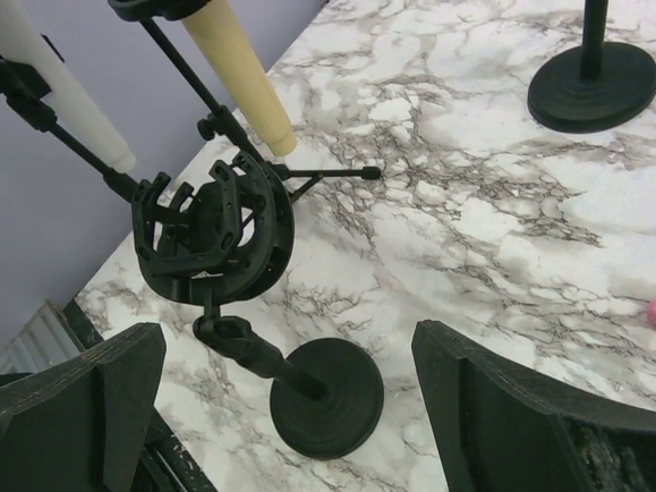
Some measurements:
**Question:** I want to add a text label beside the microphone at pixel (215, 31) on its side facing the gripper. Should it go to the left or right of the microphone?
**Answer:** right

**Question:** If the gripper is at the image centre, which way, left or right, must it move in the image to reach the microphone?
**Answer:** left

